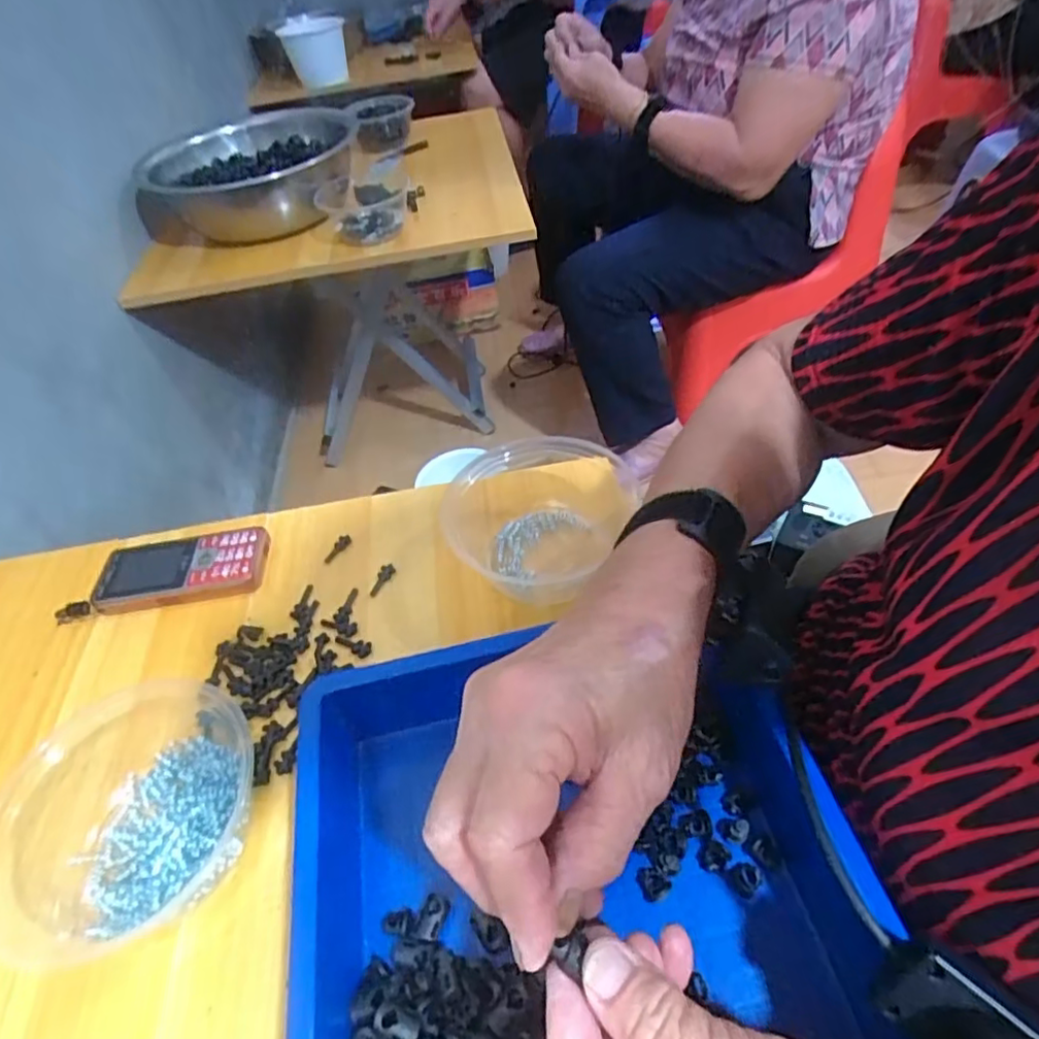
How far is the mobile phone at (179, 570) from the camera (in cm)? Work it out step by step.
Opposite edges: (94, 584), (267, 556)
Actual size across the view: about 13.8 cm
Size in the image = sqrt((267 - 94)^2 + (584 - 556)^2) = 175 px
Focal length: about 620 px
Distance from the camera = focal length * actual size / size in the image = 620 * 13.8 / 175 = 48.9 cm
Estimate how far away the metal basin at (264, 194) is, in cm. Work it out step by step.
Opposite edges: (136, 200), (352, 145)
Actual size across the view: about 35.6 cm
Size in the image = sqrt((352 - 136)^2 + (200 - 145)^2) = 223 px
Distance from the camera = focal length * actual size / size in the image = 620 * 35.6 / 223 = 99.0 cm
